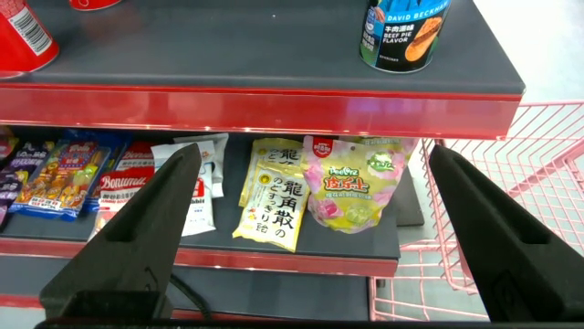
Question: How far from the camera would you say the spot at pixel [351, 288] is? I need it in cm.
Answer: 96.8

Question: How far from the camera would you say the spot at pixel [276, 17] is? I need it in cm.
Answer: 32.9

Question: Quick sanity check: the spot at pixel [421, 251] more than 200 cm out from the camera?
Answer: no

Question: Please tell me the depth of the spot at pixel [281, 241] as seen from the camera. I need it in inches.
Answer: 24.3

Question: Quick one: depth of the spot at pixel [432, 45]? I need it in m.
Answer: 0.249

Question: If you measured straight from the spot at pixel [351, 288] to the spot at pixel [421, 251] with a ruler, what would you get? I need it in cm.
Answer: 32.9

